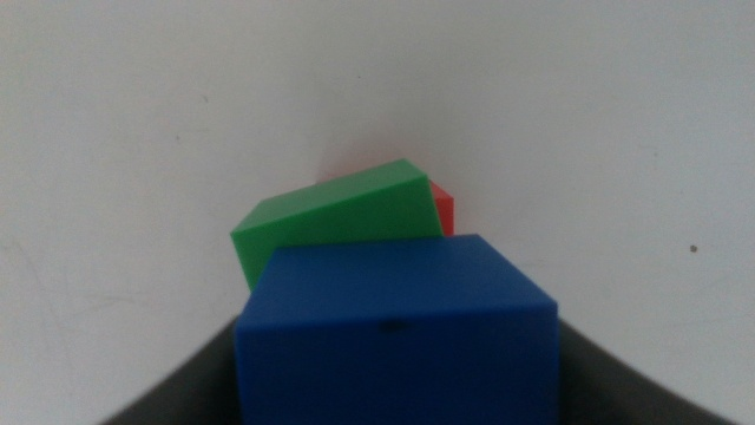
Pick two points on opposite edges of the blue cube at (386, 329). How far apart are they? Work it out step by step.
Physical size: about 5.9 cm
Endpoints: (235, 329), (558, 329)
Apparent size = 558 - 235 = 323 px
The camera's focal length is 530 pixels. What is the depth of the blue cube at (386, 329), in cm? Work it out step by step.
Depth = focal length * physical size / apparent size = 530 * 5.9 / 323 = 9.7 cm
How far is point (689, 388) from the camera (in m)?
0.26
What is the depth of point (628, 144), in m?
0.23
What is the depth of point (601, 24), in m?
0.22
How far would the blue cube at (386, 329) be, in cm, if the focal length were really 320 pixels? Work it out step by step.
Depth = focal length * physical size / apparent size = 320 * 5.9 / 323 = 5.8 cm
